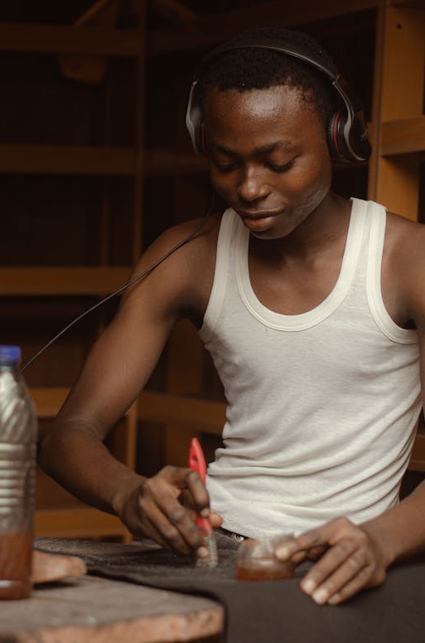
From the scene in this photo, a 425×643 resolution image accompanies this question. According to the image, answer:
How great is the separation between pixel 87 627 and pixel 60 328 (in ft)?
9.94

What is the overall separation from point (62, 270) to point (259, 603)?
2.54 meters

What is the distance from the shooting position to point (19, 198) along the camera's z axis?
411 centimetres

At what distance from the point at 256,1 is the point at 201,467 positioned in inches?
113

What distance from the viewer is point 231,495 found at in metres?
1.95

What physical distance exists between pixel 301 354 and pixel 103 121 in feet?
7.91

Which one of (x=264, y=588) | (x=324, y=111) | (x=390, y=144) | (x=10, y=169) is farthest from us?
(x=10, y=169)

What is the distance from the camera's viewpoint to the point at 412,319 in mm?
1895

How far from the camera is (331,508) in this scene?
1.88 m

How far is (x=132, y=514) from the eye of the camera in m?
1.59

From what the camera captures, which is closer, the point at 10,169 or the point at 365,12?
the point at 365,12

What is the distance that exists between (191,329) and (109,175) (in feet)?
1.99

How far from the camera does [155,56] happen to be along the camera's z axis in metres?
3.81

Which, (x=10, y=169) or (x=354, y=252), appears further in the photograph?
(x=10, y=169)

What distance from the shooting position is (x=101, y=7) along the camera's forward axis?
3.83 m

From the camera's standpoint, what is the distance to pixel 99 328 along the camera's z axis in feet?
13.2

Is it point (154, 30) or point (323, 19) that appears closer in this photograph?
point (323, 19)

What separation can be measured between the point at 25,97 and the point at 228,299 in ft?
7.60

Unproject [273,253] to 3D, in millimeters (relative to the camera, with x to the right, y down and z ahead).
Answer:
(108, -120, 2033)

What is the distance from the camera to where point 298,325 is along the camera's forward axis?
193 cm

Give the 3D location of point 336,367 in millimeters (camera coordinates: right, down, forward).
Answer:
(204, 75, 1896)

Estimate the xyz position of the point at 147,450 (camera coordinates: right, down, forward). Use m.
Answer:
(-0.22, 0.45, 4.02)

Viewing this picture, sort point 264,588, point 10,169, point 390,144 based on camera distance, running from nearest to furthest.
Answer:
point 264,588
point 390,144
point 10,169
